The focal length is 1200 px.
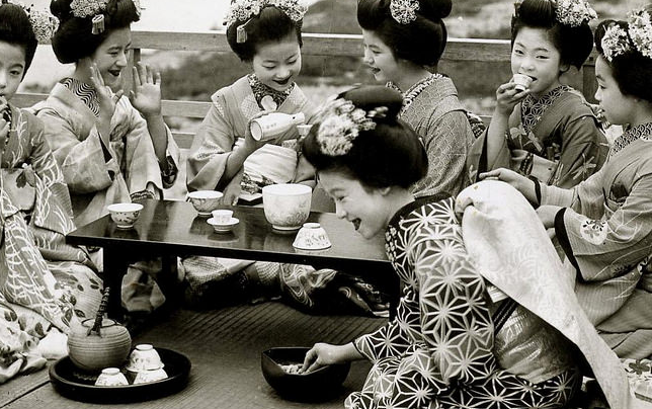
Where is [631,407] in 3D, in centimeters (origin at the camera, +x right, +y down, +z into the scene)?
(96, 64, 384)

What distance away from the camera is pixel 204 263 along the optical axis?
17.3ft

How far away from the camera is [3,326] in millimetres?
4450

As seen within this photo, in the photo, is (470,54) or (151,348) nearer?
(151,348)

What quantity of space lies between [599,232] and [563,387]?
944 mm

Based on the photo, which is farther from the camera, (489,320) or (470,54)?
(470,54)

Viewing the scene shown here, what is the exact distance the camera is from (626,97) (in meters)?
4.60

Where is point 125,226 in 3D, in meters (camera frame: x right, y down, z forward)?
(-0.79, 0.09, 4.66)

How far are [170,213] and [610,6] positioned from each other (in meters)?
7.55

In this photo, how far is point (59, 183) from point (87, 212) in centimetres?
30

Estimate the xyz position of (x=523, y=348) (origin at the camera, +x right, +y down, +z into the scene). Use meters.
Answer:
(0.60, 0.44, 3.69)

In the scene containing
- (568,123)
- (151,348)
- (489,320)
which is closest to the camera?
(489,320)

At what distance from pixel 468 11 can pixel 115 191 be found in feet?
22.4

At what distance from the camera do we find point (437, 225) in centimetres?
367

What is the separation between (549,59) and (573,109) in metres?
0.24

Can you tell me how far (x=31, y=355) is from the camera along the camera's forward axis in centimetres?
448

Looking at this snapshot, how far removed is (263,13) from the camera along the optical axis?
5.49 m

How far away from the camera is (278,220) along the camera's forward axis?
4.62 m

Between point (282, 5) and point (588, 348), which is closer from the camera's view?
point (588, 348)

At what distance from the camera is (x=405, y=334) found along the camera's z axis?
3.80 m

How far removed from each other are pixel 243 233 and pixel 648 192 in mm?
1510

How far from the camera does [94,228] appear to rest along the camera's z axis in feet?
15.2

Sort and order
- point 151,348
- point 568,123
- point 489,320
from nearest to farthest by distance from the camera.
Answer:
point 489,320 → point 151,348 → point 568,123
